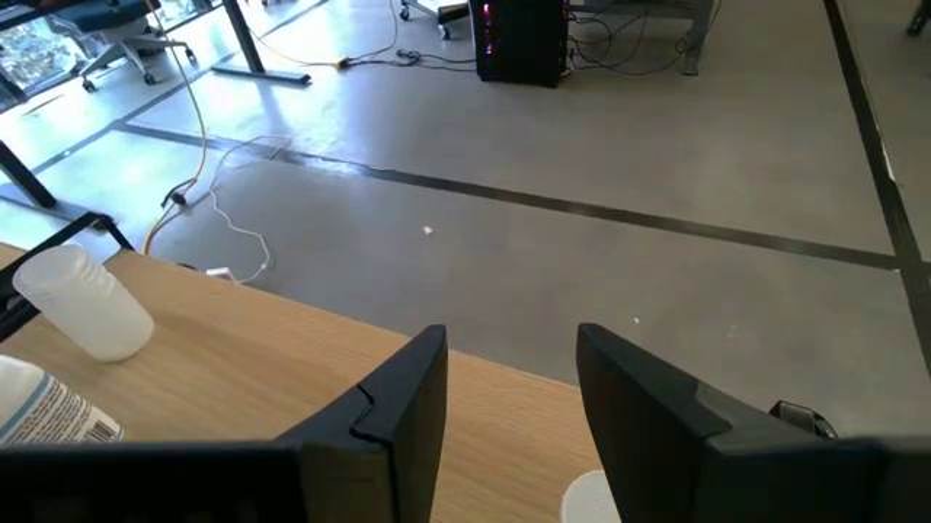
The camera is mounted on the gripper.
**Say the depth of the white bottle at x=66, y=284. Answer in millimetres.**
221 mm

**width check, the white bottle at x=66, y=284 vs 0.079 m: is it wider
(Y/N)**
N

